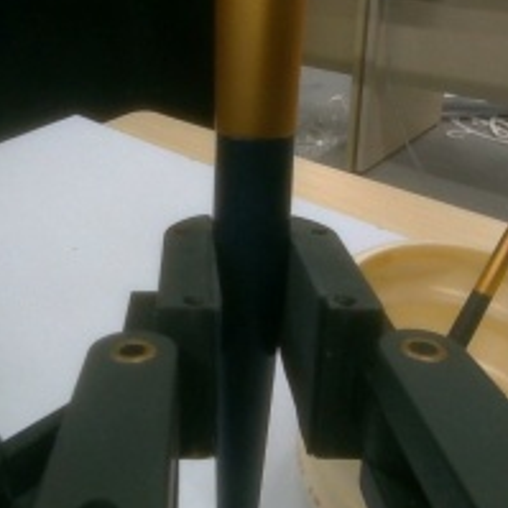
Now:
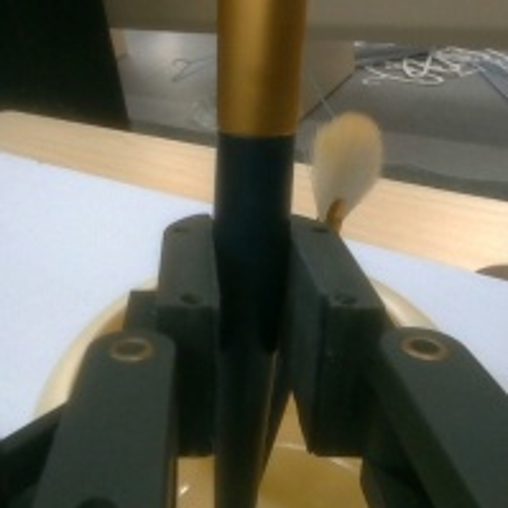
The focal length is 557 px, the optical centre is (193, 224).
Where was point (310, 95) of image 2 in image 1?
[393, 137]
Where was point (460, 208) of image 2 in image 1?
out of view
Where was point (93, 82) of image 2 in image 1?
[196, 96]
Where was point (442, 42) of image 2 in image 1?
out of view
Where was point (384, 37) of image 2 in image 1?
[480, 93]
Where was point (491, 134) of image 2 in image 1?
out of view
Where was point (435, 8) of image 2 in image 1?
out of view
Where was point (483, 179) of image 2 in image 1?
out of view
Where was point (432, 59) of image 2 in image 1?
out of view
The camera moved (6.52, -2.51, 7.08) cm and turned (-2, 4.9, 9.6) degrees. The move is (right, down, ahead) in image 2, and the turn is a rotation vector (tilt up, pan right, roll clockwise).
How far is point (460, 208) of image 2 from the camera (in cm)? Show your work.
Same point in image 1: out of view, so can't triangulate
Depth ~ 34.2 cm
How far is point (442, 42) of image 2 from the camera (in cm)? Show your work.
Same point in image 1: out of view, so can't triangulate
Depth ~ 127.4 cm
